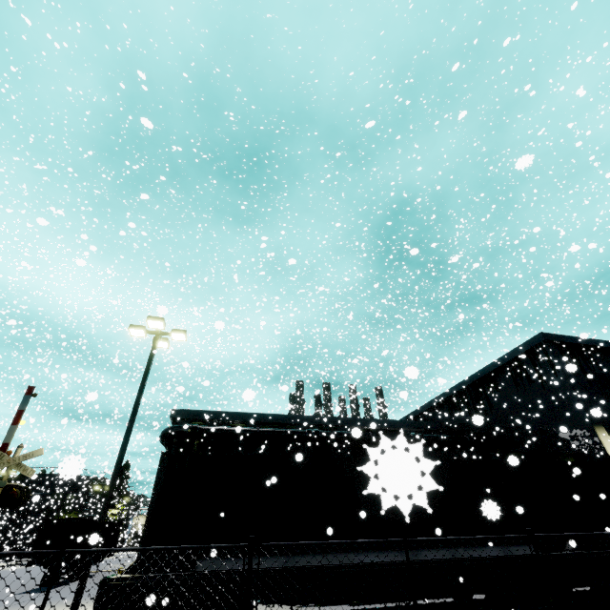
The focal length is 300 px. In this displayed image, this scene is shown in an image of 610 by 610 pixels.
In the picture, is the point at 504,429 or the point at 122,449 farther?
the point at 504,429

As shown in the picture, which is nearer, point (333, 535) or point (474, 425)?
point (333, 535)

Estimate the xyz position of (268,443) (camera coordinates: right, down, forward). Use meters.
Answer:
(-3.15, 11.89, 26.16)

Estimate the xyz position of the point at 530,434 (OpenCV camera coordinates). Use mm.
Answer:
(20266, 11611, 27422)

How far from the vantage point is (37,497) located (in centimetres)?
718

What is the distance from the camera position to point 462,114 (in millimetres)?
5953

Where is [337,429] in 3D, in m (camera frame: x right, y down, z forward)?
(3.03, 11.44, 28.06)

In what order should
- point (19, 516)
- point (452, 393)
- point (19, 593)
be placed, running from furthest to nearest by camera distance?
point (19, 516) > point (452, 393) > point (19, 593)

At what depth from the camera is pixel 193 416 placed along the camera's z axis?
82.3 feet

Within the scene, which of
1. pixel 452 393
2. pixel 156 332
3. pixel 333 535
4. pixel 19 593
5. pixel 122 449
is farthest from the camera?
pixel 452 393

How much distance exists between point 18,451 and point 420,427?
28997 mm

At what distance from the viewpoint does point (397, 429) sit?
95.9ft

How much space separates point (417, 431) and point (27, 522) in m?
66.7

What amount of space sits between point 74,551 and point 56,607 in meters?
15.1

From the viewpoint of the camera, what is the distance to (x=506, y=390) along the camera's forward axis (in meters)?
30.3

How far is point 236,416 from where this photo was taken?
25.9m

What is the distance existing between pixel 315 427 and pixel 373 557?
19854 mm

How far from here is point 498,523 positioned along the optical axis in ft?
31.8

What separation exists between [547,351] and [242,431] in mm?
26803

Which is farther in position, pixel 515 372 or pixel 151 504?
pixel 515 372

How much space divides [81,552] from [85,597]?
57.5 ft

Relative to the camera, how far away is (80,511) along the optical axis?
2215 inches

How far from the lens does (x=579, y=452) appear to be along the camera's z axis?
76.9 feet
